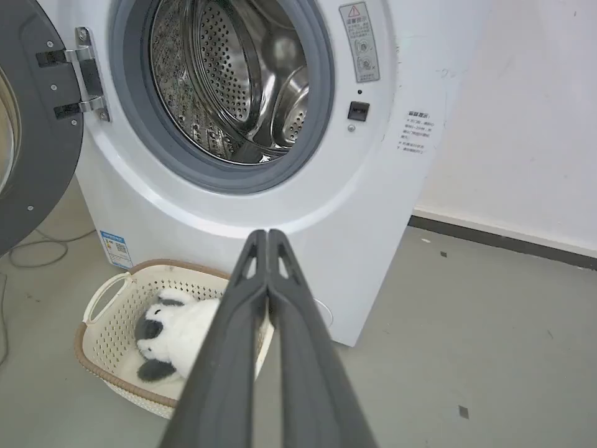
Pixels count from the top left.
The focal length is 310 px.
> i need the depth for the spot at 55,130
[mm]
423 mm.
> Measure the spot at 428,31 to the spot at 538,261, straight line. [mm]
941 mm.
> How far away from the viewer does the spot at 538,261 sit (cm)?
98.4 cm.
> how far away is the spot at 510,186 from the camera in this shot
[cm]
89.5 cm.
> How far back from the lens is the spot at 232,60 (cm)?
76.0 cm.
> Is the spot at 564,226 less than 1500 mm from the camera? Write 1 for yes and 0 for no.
1
